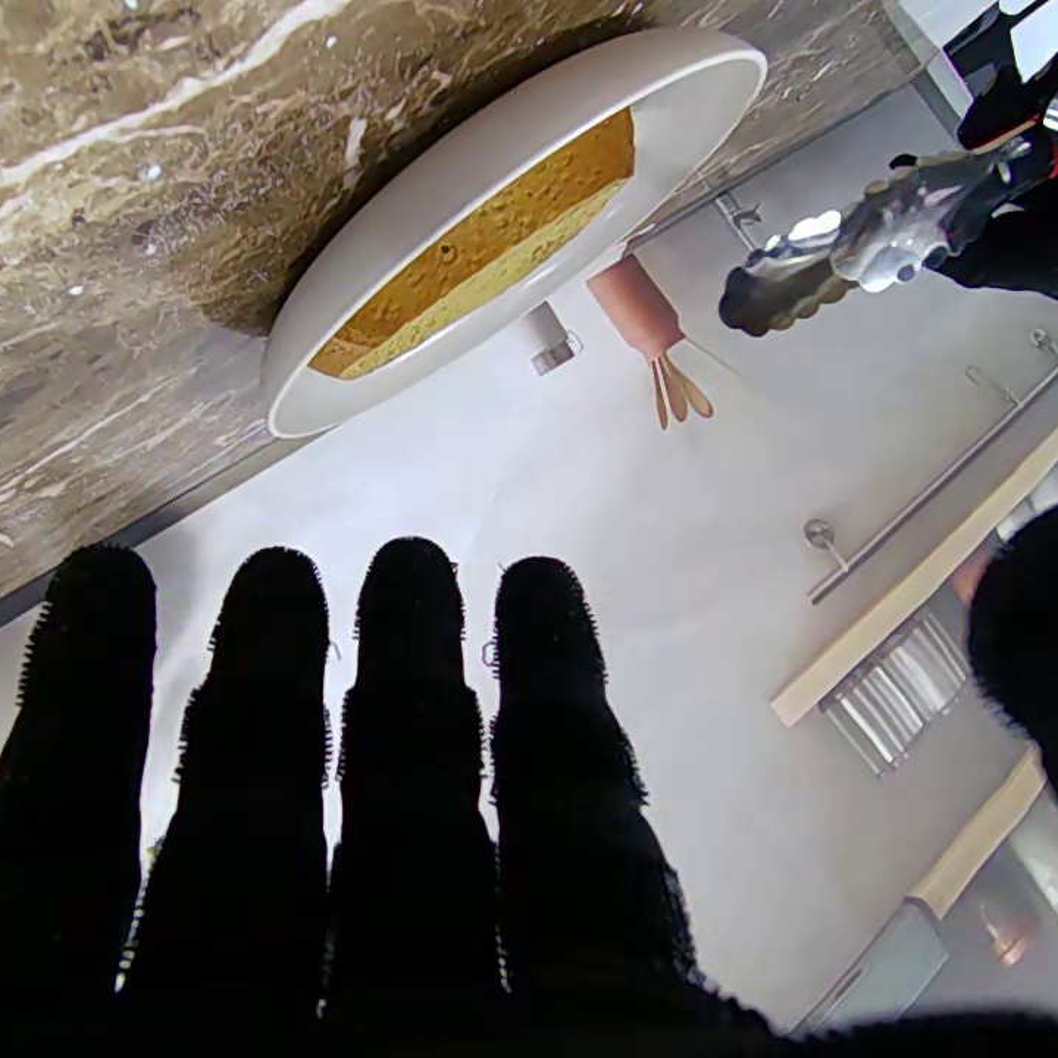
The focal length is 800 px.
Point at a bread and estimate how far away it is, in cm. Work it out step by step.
Location: (517, 229)
Endpoints: (333, 374), (632, 139)
Apparent size = √((632 - 333)² + (374 - 139)²) = 380 px
Physical size ≈ 15.3 cm
Distance from the camera = focal length · physical size / apparent size = 800 · 15.3 / 380 = 32.2 cm
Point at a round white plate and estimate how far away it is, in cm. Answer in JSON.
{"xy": [491, 144], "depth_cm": 24.8}
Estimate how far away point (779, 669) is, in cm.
74.1
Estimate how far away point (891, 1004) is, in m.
0.671
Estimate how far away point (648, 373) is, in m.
0.804
